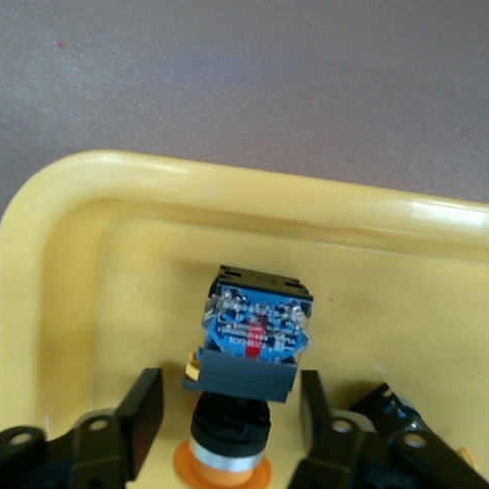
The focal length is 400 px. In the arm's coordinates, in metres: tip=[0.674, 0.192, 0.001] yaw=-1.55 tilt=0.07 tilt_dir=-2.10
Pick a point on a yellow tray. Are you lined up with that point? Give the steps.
Yellow tray: pixel (447, 300)
Where the gripper would land: (233, 389)
Gap right in the picture ≈ 0.093 m
Gap up in the picture ≈ 0.034 m
Picture right, in the arm's axes = (cos(yaw), sin(yaw)) = (cos(-1.55), sin(-1.55)) = (0.021, -1.000)
Picture up, in the arm's axes = (-sin(yaw), cos(yaw)) = (1.000, 0.021)
Move = gap right * picture right + gap up * picture up = 0.093 * (0.021, -1.000) + 0.034 * (1.000, 0.021) = (0.036, -0.092) m
Target = tip + move = (0.674, 0.192) + (0.036, -0.092) = (0.710, 0.100) m
Length of the move = sqrt(0.036^2 + (-0.092)^2) = 0.099 m
Lined up (within 0.02 m)? 0.099 >= 0.02, so no
